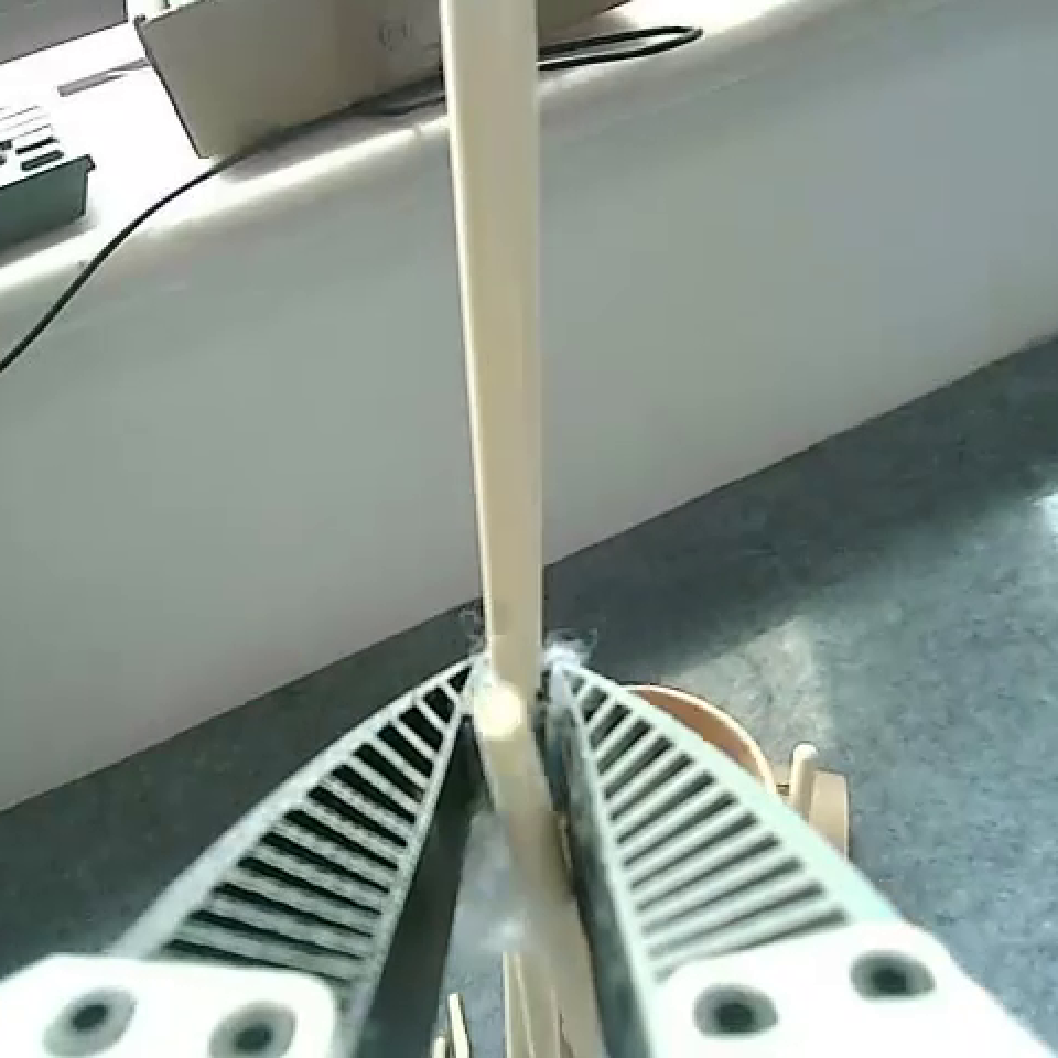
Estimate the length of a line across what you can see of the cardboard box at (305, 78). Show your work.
Actual size ≈ 9.2 cm
Edge pixels: (162, 78), (422, 78)
Size in pixels = 422 - 162 = 260 px
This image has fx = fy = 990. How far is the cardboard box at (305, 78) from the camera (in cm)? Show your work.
Distance = focal length * actual size / size in pixels = 990 * 9.2 / 260 = 35.0 cm
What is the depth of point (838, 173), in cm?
46.7
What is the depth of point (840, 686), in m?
0.469
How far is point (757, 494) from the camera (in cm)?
56.6
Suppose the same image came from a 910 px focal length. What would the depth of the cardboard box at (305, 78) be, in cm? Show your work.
Distance = focal length * actual size / size in pixels = 910 * 9.2 / 260 = 32.2 cm
